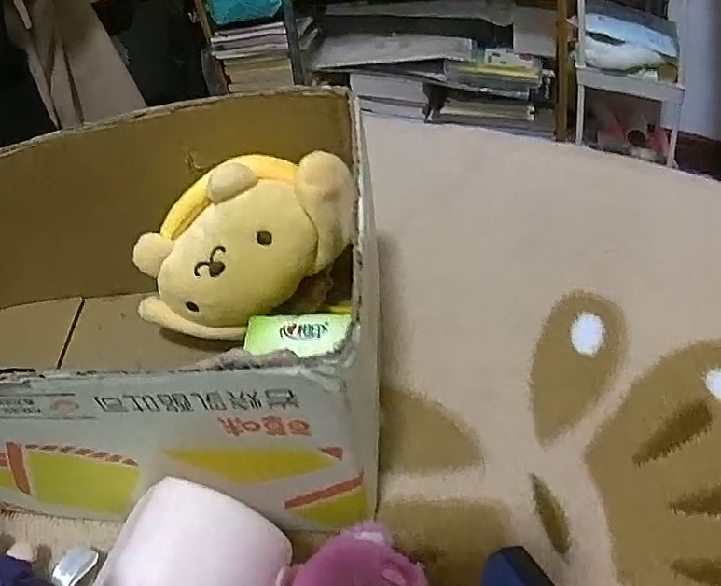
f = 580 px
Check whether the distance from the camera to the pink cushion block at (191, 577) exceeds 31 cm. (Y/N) N.
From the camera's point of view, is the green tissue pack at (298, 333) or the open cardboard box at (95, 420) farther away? The green tissue pack.
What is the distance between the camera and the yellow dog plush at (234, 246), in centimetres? Roughly 23.5 cm.
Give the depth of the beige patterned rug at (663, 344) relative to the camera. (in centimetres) Roughly 26.4 cm.
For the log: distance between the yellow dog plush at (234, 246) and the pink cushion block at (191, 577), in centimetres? Roughly 13.9 cm.
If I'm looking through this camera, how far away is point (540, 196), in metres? Roughly 0.368 m.
